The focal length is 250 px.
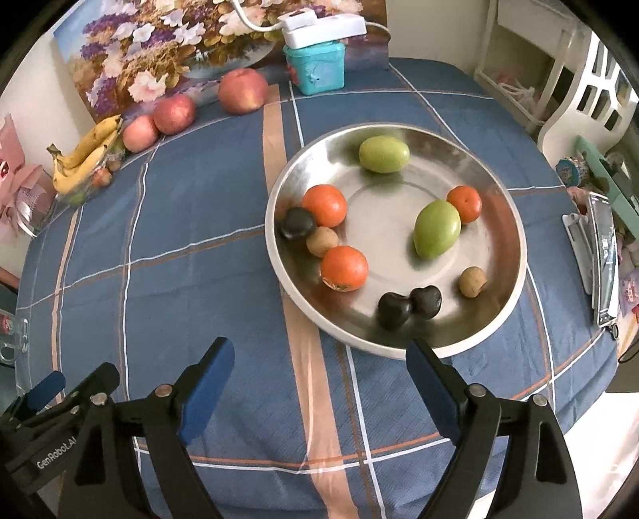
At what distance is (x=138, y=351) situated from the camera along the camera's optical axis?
0.653 ft

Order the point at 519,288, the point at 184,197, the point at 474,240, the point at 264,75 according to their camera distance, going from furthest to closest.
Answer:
the point at 264,75
the point at 184,197
the point at 474,240
the point at 519,288

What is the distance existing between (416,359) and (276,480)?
0.164 m

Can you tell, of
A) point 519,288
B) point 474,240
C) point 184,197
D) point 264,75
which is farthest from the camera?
point 264,75

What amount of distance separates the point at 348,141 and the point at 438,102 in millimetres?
212

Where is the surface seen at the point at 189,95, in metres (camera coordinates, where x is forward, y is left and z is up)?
(0.314, 0.234, 0.327)

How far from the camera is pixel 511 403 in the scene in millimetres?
58

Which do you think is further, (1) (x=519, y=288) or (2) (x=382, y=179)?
(2) (x=382, y=179)

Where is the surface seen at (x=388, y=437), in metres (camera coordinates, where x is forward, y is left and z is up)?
(0.155, -0.054, -0.127)

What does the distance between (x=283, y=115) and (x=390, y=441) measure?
1.264 feet

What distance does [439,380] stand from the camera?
74 millimetres

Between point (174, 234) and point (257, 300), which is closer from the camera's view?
point (257, 300)

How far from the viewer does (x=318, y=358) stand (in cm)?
18.5

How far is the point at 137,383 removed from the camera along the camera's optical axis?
18.7 centimetres

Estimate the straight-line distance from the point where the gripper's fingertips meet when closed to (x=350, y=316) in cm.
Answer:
6.1

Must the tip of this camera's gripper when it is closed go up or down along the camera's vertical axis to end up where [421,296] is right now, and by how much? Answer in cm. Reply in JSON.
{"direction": "up", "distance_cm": 2.0}

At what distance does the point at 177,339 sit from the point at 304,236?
0.500ft

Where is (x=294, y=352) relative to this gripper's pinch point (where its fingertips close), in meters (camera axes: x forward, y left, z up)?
(0.059, 0.019, -0.025)

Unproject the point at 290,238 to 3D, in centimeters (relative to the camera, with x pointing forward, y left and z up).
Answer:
(19.4, 2.2, 2.8)

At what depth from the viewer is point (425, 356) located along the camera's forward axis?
8.7 centimetres

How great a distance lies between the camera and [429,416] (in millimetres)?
156

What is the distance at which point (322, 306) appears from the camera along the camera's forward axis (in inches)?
7.04

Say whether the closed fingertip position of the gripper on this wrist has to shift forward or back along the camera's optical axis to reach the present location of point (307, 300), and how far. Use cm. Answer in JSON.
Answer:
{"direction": "forward", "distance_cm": 4.1}

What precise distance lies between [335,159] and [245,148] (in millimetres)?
118

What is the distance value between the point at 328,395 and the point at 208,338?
4.50 inches

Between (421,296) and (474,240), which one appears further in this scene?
(474,240)

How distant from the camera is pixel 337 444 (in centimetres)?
15.8
